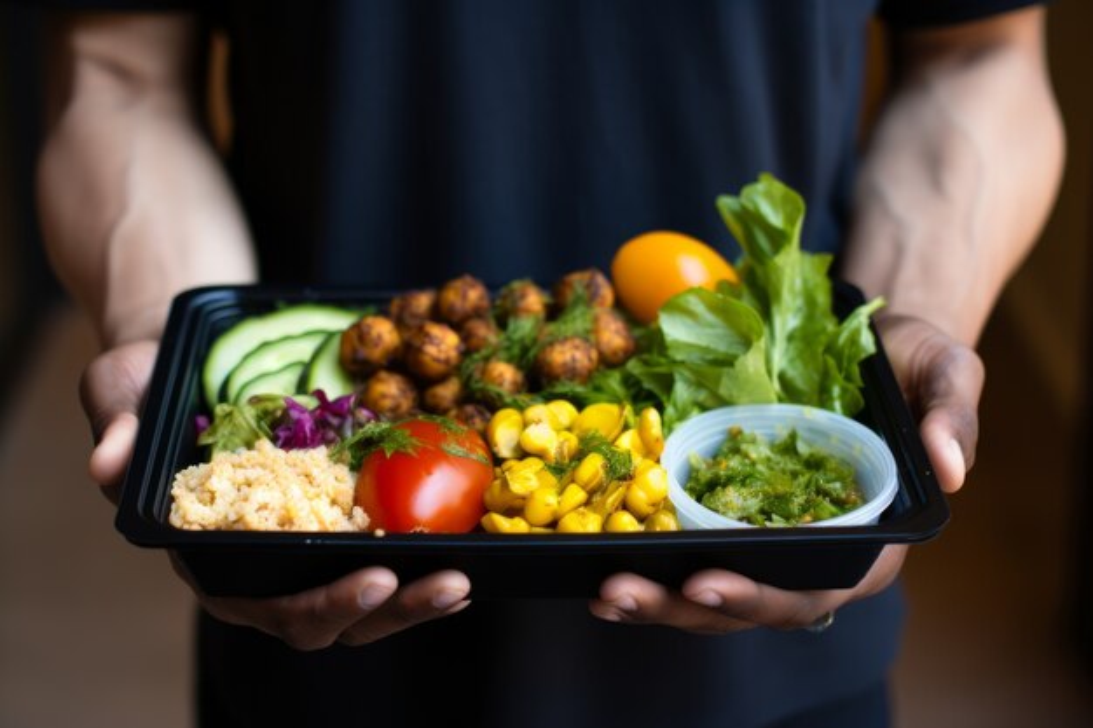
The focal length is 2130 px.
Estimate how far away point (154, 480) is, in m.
0.634
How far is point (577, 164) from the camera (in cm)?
76.7
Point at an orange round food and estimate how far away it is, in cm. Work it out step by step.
Position in the image: (664, 271)
Endpoints: (613, 281), (721, 257)
Size in pixels = √((721 - 613)² + (281 - 257)²) = 111 px
Real size ≈ 3.7 cm
Depth = focal length × real size / size in pixels = 2130 × 3.7 / 111 = 71.0 cm
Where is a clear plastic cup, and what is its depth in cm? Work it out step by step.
Position in the image: (772, 430)
Endpoints: (662, 454), (894, 460)
Size in pixels = √((894 - 662)² + (460 - 454)²) = 232 px
Real size ≈ 7.2 cm
Depth = focal length × real size / size in pixels = 2130 × 7.2 / 232 = 66.1 cm
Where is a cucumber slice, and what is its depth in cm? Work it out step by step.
Position in the image: (264, 334)
Endpoints: (201, 370), (358, 311)
Size in pixels = √((358 - 201)² + (370 - 311)²) = 168 px
Real size ≈ 5.6 cm
Depth = focal length × real size / size in pixels = 2130 × 5.6 / 168 = 71.0 cm
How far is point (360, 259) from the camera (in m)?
0.784
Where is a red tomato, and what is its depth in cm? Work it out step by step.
Position in the image: (426, 480)
Endpoints: (358, 505), (491, 458)
Size in pixels = √((491 - 358)² + (505 - 458)²) = 141 px
Real size ≈ 4.2 cm
Depth = focal length × real size / size in pixels = 2130 × 4.2 / 141 = 63.4 cm
